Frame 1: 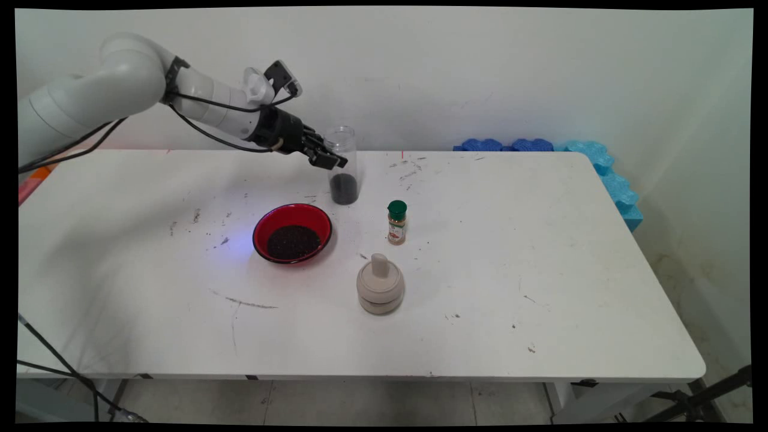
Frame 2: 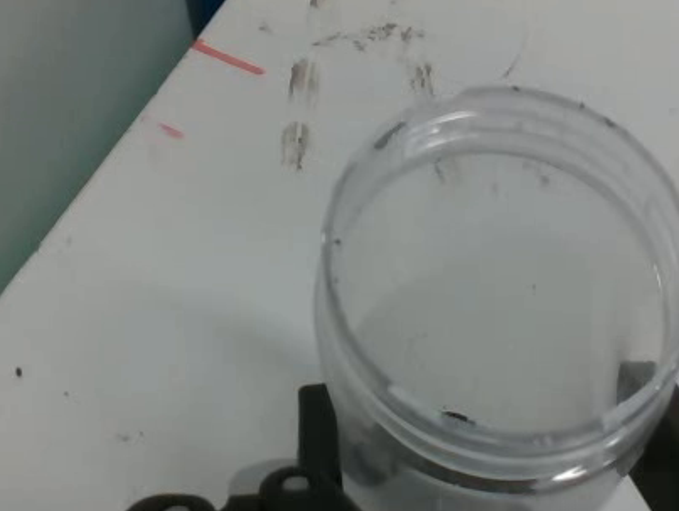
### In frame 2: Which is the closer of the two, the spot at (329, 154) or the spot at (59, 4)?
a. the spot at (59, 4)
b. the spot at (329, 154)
b

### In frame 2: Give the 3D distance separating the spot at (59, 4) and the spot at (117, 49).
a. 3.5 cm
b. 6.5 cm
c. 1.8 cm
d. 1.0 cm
b

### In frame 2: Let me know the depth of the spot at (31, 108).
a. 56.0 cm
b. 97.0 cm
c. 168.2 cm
a

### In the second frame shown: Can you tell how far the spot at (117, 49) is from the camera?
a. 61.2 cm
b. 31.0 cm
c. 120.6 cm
a

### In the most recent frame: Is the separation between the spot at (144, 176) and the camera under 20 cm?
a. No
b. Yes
a

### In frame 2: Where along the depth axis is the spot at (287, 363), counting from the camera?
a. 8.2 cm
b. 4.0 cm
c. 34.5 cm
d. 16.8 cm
c

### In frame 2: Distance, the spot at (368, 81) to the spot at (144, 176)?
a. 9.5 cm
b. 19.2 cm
a

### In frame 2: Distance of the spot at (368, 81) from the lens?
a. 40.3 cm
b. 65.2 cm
a

